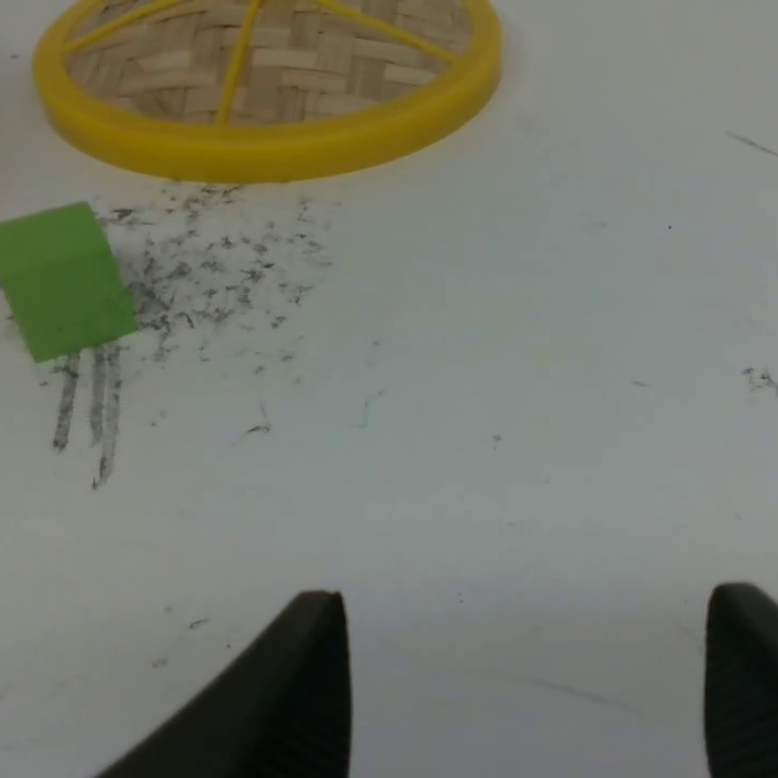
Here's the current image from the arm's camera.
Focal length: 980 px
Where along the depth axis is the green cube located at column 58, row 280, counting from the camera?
About 31.5 centimetres
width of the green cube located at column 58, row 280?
About 3.6 centimetres
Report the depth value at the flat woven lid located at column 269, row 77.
About 42.2 centimetres
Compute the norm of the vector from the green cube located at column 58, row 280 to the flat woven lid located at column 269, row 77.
About 15.4 centimetres
